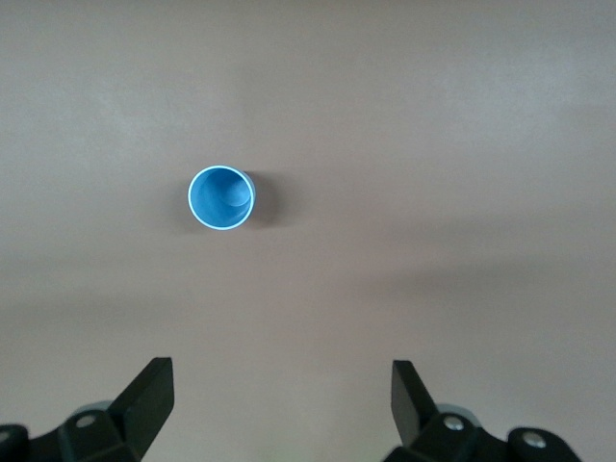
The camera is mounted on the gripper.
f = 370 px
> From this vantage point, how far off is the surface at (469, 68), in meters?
Looks like 0.525 m.
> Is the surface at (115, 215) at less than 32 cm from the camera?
no
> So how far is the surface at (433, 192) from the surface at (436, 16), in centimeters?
The distance is about 24.2 cm.
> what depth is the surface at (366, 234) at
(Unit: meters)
The camera is 0.570 m from the surface at (366, 234).
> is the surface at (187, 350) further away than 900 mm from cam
no
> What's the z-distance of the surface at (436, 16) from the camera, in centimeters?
I'd say 51.0 cm.
